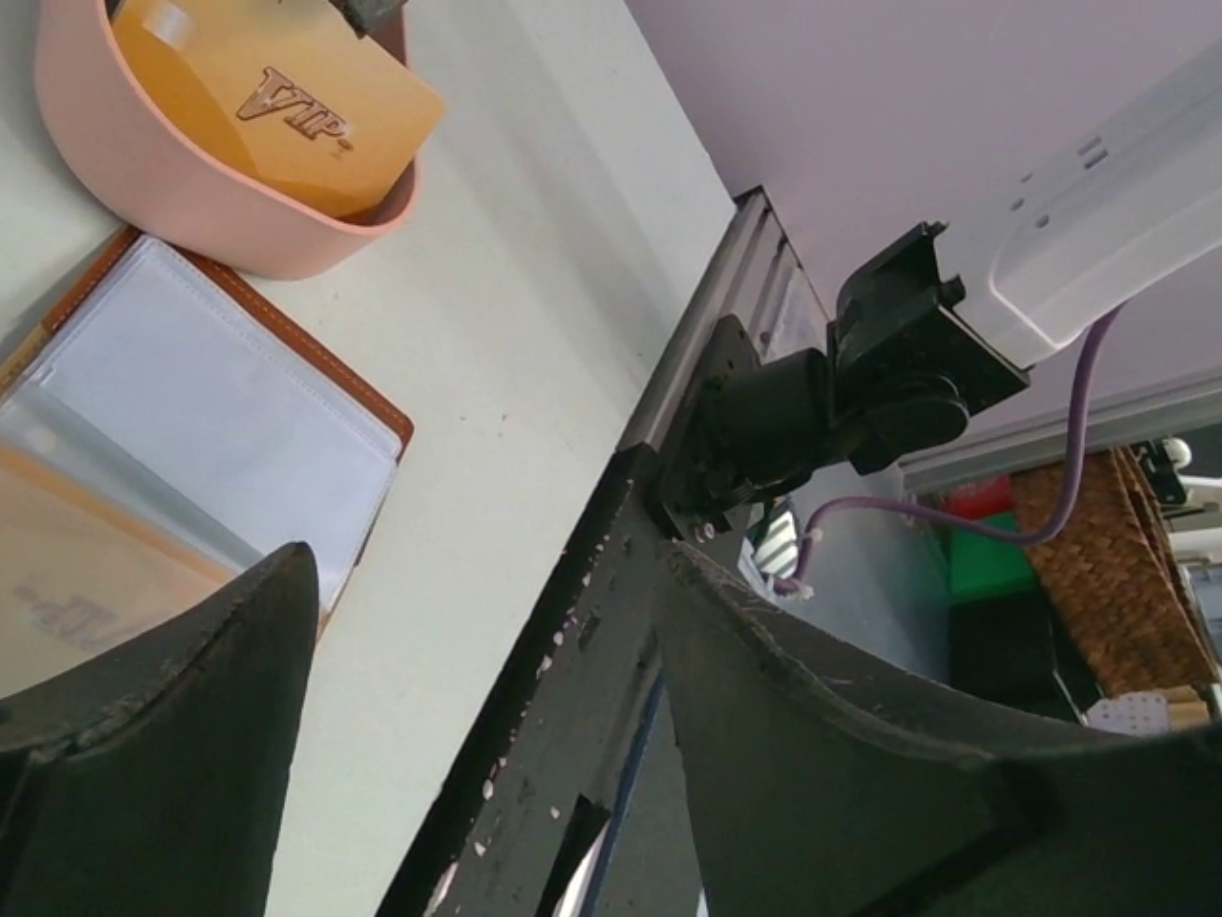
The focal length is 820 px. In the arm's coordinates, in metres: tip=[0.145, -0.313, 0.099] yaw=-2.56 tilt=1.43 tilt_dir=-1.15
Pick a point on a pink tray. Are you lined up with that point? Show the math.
Pink tray: pixel (165, 186)
Going straight down, the gripper lands at: (213, 648)
Offset right in the picture: about -0.049 m
Offset up in the picture: about 0.100 m
Picture right, in the arm's axes = (cos(yaw), sin(yaw)) = (cos(-2.56), sin(-2.56)) = (-0.836, -0.549)
Picture up, in the arm's axes = (-sin(yaw), cos(yaw)) = (0.549, -0.836)
Move = offset right * picture right + offset up * picture up = -0.049 * (-0.836, -0.549) + 0.100 * (0.549, -0.836) = (0.096, -0.057) m
Target = tip + move = (0.145, -0.313) + (0.096, -0.057) = (0.241, -0.370) m
Length of the move = sqrt(0.096^2 + (-0.057)^2) = 0.112 m
Lined up (within 0.02 m)? 0.112 >= 0.02, so no
